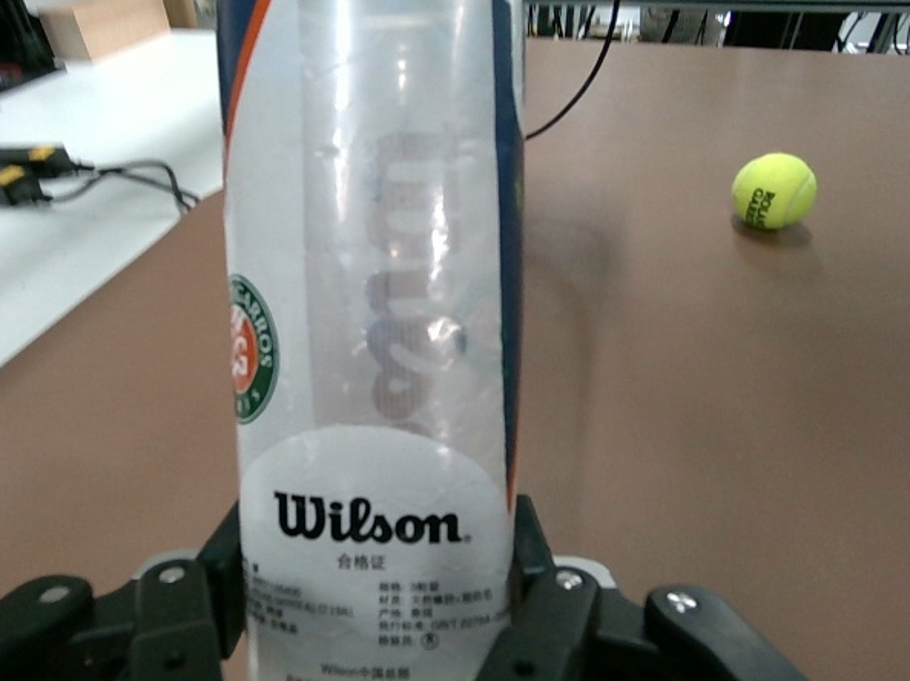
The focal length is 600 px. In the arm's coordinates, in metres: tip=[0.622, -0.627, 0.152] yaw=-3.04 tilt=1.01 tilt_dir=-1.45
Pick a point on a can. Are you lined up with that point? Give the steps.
Can: at (373, 252)
Going straight down, the gripper lands at: (386, 544)
Gap right in the image ≈ 0.006 m (as if seen from straight overhead; perspective puts the point's pixel left of the landing spot)
Gap up in the image ≈ -0.006 m (as if seen from straight overhead; perspective puts the point's pixel above the landing spot)
Image right, in the arm's axes = (cos(yaw), sin(yaw)) = (cos(-3.04), sin(-3.04)) = (-0.995, -0.101)
Image up, in the arm's axes = (-sin(yaw), cos(yaw)) = (0.101, -0.995)
Move = gap right × image right + gap up × image up = 0.006 × (-0.995, -0.101) + (-0.006) × (0.101, -0.995) = (-0.007, 0.005) m
New position = tip + move = (0.622, -0.627) + (-0.007, 0.005) = (0.615, -0.622) m
Distance to move = √((-0.007)² + 0.005²) = 0.009 m
Lined up (within 0.02 m)? 0.009 < 0.02, so yes
